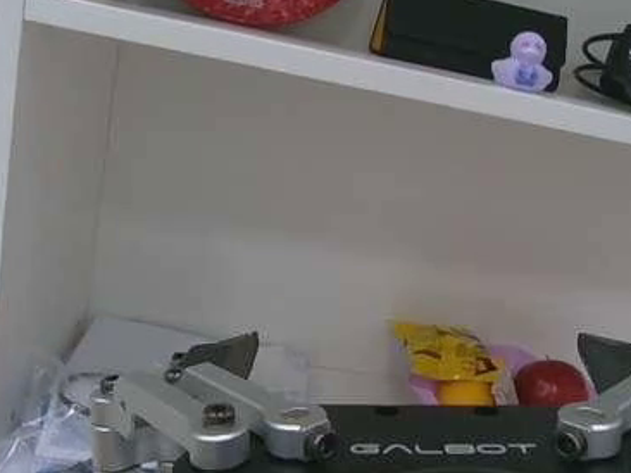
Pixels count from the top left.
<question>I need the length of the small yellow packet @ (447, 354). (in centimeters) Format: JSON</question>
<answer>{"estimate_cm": 9.4}</answer>
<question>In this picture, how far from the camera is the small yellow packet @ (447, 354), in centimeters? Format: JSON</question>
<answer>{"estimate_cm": 65.9}</answer>
